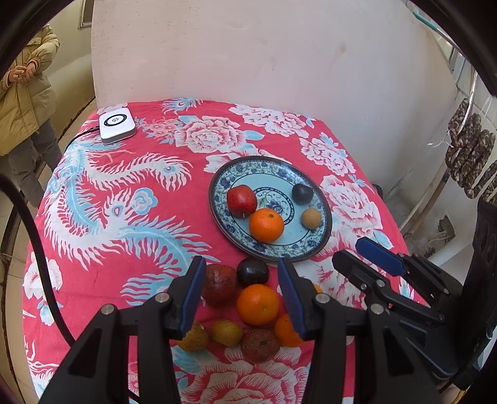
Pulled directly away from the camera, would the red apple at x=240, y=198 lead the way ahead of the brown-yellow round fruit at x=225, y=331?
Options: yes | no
yes

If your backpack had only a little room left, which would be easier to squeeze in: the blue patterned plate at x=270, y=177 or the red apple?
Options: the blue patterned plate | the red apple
the red apple

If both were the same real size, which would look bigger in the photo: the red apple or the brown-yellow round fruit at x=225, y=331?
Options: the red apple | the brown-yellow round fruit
the brown-yellow round fruit

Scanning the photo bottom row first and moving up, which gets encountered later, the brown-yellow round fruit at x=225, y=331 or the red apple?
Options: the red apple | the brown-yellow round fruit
the red apple

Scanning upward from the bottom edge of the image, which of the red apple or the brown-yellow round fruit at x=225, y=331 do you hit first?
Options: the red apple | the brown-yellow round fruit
the brown-yellow round fruit

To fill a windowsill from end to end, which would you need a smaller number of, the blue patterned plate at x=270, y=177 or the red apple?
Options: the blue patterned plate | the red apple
the blue patterned plate

